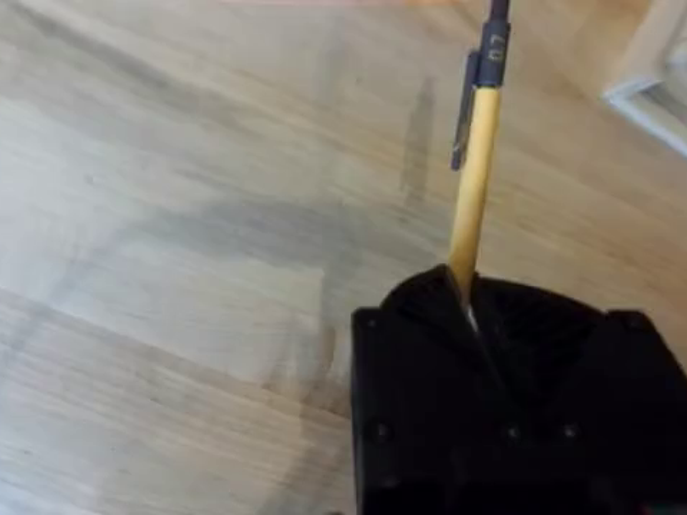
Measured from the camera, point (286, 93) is 301 millimetres away.
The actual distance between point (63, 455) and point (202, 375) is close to 82 millimetres.
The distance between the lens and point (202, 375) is 289 millimetres.
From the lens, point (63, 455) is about 277 millimetres away.
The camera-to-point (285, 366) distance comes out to 296 millimetres.
